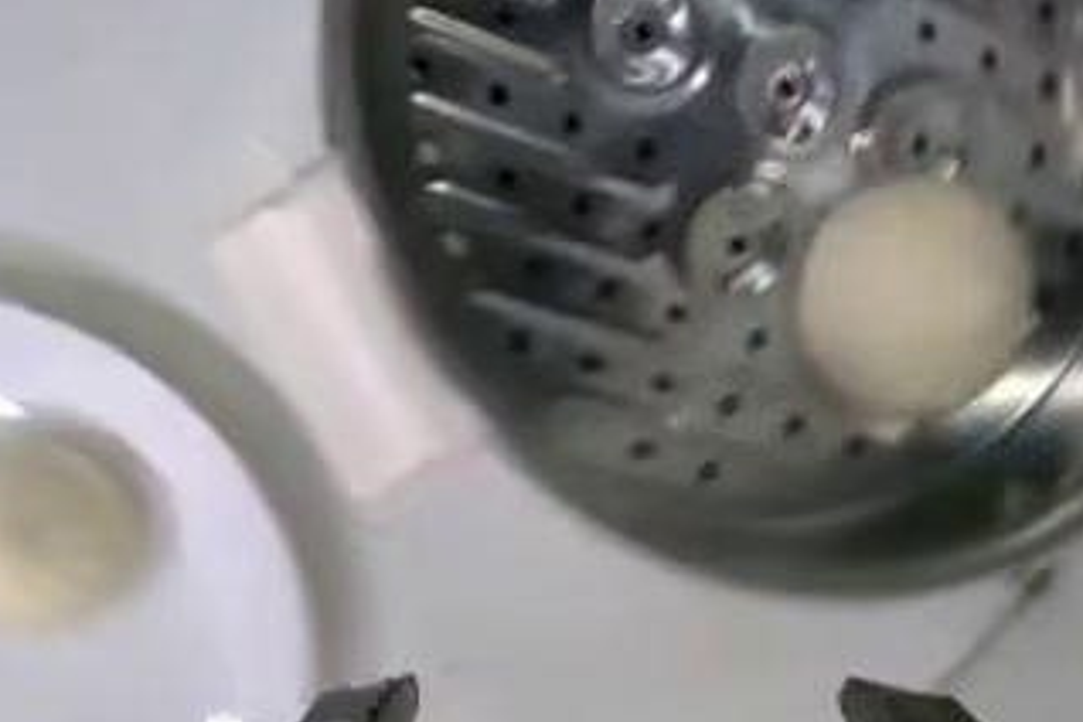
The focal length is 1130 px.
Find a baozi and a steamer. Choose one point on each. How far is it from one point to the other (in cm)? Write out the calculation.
Baozi: at (911, 291), depth: about 34.6 cm
Steamer: at (604, 182), depth: about 35.3 cm
Gap in the image plane: about 10.0 cm
Depth gap = 35.3 - 34.6 = 0.7 cm
Straight-line distance = sqrt(gap in the image plane^2 + depth gap^2) = sqrt(10.0^2 + 0.7^2) = 10.0 cm
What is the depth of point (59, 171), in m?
0.453
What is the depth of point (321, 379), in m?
0.300
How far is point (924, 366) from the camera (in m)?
0.353
